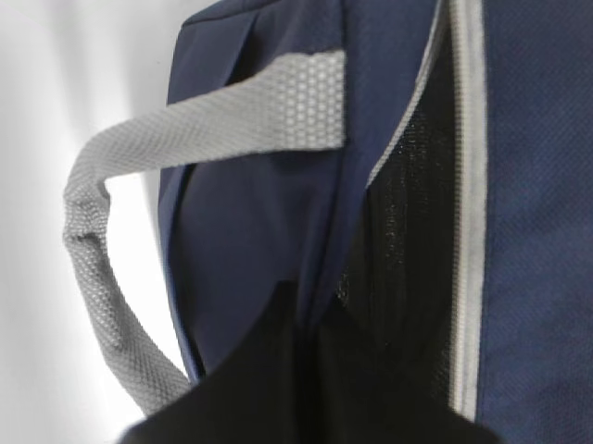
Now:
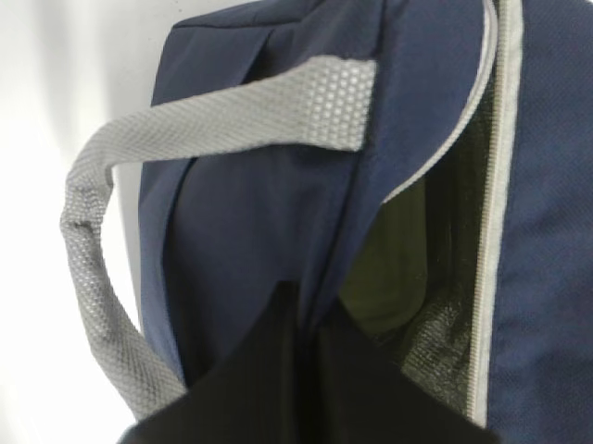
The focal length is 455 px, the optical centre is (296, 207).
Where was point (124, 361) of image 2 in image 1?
[137, 368]
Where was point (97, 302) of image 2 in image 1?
[107, 312]
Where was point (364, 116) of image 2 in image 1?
[339, 111]
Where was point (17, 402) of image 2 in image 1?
[79, 393]
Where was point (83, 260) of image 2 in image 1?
[90, 272]
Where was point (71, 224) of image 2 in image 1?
[74, 237]
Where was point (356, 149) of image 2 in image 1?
[336, 147]
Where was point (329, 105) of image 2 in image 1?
[301, 107]
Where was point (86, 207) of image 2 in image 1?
[87, 220]
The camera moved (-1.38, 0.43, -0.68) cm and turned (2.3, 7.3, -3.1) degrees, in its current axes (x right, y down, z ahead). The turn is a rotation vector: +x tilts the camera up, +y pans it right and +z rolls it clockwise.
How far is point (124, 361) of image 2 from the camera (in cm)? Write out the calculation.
Same point in image 1: (137, 368)
Lens distortion: small
Corrected for the turn = (137, 368) rotated by (-2.3, -7.3, 3.1) degrees = (56, 388)
Disparity in x = 56 - 124 = -68 px
Pixels from centre = 56 - 296 = -240 px
Depth = (focal length * move right - pixels from centre * move ahead) / disparity = (455 * (-1.38) - (-240) * (-0.68)) / (-68) = (-627.9 - 163.2) / (-68) = -791.1 / (-68) = 11.6 cm
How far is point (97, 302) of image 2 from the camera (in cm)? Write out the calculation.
Same point in image 1: (107, 312)
Lens distortion: small
Corrected for the turn = (107, 312) rotated by (-2.3, -7.3, 3.1) degrees = (26, 326)
Disparity in x = 26 - 97 = -71 px
Pixels from centre = 26 - 296 = -270 px
Depth = (focal length * move right - pixels from centre * move ahead) / disparity = (455 * (-1.38) - (-270) * (-0.68)) / (-71) = (-627.9 - 183.6) / (-71) = -811.5 / (-71) = 11.4 cm
